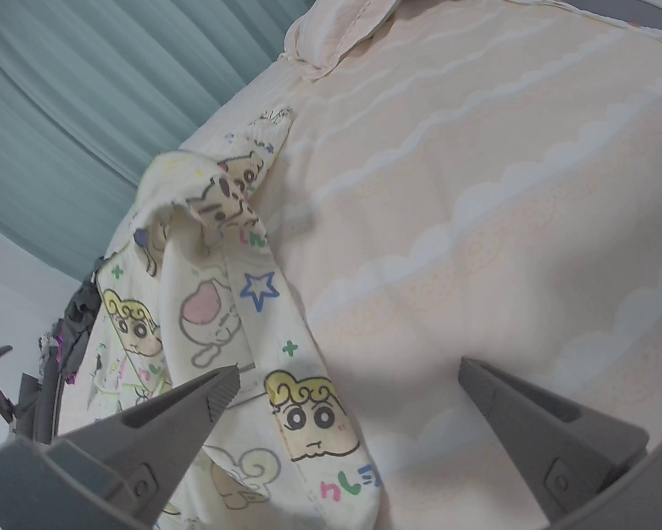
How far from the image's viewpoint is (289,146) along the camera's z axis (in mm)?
214

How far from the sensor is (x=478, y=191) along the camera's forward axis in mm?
99

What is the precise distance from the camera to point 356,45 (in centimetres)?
28.7

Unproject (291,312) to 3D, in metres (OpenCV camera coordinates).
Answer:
(-0.022, 0.026, 0.127)

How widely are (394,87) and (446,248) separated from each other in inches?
7.16

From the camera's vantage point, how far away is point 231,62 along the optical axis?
1013 millimetres

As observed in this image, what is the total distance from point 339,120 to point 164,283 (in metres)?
0.200

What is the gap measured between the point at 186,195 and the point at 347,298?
0.096 metres

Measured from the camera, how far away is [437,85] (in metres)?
0.154

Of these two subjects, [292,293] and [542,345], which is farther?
[292,293]

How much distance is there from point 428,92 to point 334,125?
0.090 meters

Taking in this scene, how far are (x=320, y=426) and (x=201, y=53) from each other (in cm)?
164.5

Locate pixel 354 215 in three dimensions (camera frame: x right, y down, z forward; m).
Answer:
(0.014, -0.029, 0.136)

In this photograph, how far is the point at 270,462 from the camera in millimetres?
84

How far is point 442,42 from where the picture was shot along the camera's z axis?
18.4 cm

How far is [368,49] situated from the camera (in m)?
0.278

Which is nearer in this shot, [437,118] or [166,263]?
[166,263]

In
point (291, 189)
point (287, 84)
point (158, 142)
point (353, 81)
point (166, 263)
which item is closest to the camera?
point (166, 263)

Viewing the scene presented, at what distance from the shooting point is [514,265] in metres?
0.077

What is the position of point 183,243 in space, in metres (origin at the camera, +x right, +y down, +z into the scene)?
(-0.079, -0.011, 0.116)

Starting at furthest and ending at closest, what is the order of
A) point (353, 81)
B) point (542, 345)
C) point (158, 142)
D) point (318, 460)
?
point (158, 142) > point (353, 81) > point (318, 460) > point (542, 345)

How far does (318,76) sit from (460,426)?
42.2 cm

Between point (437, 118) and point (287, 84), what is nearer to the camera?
point (437, 118)
